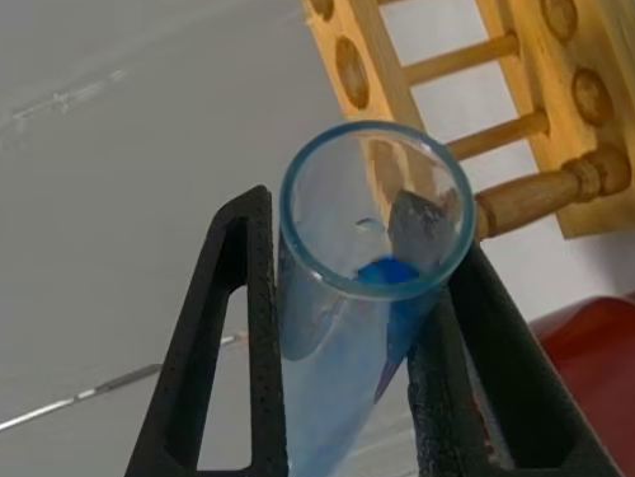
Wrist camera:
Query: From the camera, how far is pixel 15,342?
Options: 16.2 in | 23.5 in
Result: 16.2 in
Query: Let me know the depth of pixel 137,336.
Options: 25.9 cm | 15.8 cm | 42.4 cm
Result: 42.4 cm
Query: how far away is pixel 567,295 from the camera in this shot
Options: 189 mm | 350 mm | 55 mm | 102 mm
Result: 350 mm
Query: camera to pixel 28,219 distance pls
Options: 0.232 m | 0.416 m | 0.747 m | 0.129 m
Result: 0.416 m
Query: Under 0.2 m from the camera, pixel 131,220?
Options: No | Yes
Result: No
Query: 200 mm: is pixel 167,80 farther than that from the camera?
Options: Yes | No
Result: Yes
